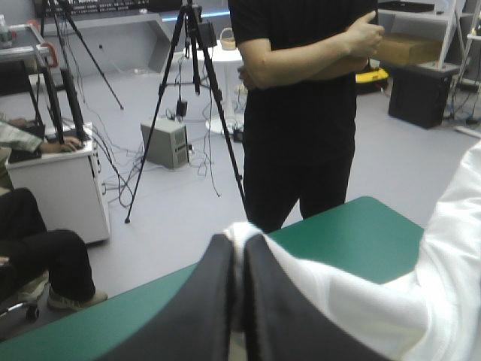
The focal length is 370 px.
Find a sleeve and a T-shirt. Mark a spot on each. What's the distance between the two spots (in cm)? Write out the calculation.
Sleeve: at (249, 18), depth ≈ 98.2 cm
T-shirt: at (299, 123), depth ≈ 114.3 cm
Offset across the image ≈ 30.4 cm
Depth offset = 114.3 - 98.2 = 16.1 cm
Straight-line distance = √(offset across the image² + depth offset²) = √(30.4² + 16.1²) = 34.4 cm
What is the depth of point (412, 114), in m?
3.928
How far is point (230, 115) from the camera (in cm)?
380.6
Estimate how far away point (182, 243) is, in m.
2.338
